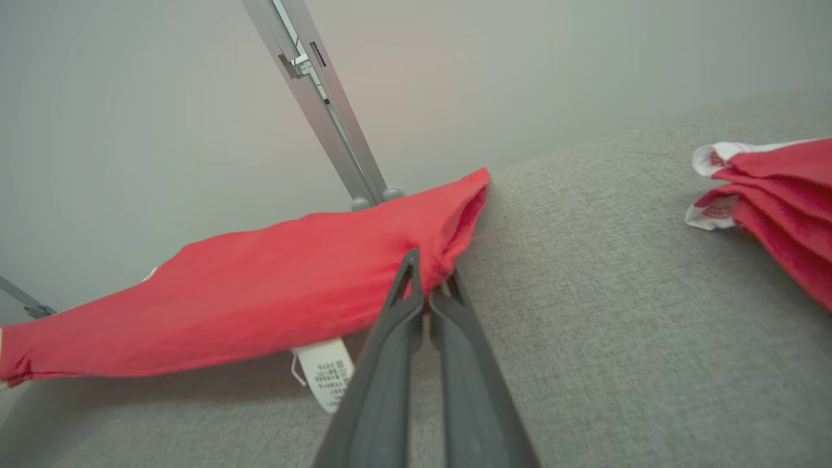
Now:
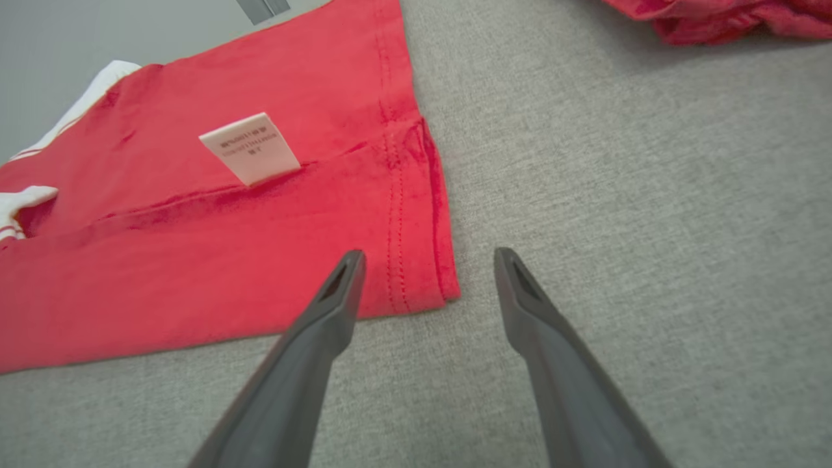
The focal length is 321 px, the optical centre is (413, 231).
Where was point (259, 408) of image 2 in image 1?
on the gripper
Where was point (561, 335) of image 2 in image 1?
on the gripper
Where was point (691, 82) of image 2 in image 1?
out of view
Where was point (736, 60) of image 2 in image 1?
out of view
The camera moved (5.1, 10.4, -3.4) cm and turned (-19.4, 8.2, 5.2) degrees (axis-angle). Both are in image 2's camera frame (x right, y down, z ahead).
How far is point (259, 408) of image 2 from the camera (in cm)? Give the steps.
In image 1: it moves with the camera, so can't triangulate
Depth ~ 5.9 cm
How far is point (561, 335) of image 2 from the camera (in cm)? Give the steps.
In image 1: it moves with the camera, so can't triangulate
Depth ~ 7.4 cm
